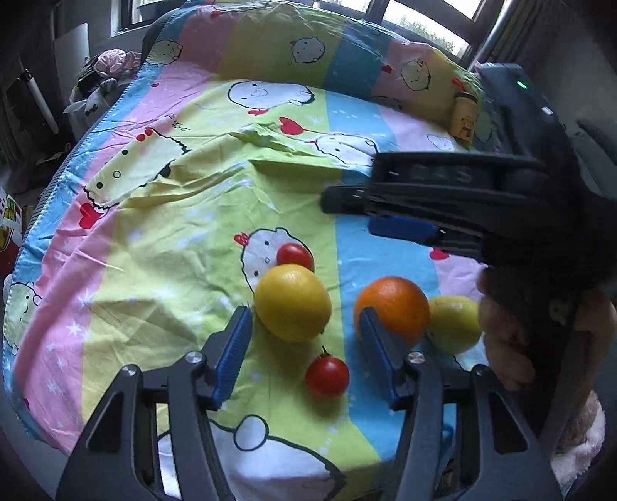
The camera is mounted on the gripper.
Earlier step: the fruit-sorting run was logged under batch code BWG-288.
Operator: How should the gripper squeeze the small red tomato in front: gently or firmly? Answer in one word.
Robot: Gently
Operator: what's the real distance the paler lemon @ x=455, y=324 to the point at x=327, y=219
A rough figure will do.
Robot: 6 inches.
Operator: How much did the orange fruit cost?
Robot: I can't tell the price of the orange fruit from a photo.
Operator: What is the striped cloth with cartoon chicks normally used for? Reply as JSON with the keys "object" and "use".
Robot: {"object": "striped cloth with cartoon chicks", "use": "covering a bed"}
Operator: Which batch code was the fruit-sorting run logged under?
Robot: Batch code BWG-288
